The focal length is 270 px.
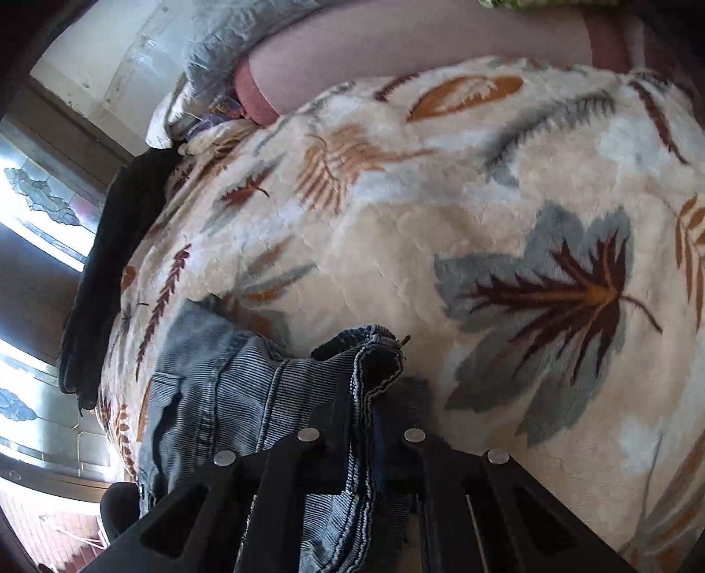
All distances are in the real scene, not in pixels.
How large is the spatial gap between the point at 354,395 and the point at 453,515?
0.061 m

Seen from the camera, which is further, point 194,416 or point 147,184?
point 147,184

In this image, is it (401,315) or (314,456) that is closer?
(314,456)

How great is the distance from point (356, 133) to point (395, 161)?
0.100 metres

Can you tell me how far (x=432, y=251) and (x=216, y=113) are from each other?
63.1 centimetres

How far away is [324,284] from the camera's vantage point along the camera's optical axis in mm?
194

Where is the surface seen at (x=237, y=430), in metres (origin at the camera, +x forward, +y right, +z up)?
(0.129, -0.066, -0.066)

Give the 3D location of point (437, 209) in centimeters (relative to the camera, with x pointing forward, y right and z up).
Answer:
(15.5, 5.0, 6.3)

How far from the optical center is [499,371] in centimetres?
12.1

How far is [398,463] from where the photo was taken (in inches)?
2.73

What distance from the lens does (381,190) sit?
169 millimetres

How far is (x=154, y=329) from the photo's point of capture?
12.08 inches

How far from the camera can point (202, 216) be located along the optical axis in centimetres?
36.1

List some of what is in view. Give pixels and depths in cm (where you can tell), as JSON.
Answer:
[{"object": "pants", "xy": [247, 396], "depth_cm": 12.7}, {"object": "blanket", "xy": [440, 220], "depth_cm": 15.4}, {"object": "dark garment", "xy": [110, 264]}, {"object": "bright window", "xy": [35, 206]}]

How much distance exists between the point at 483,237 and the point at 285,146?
12.29 inches

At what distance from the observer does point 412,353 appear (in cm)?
14.6

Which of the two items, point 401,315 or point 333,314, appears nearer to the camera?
point 401,315

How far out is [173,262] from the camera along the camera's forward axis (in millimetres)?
349
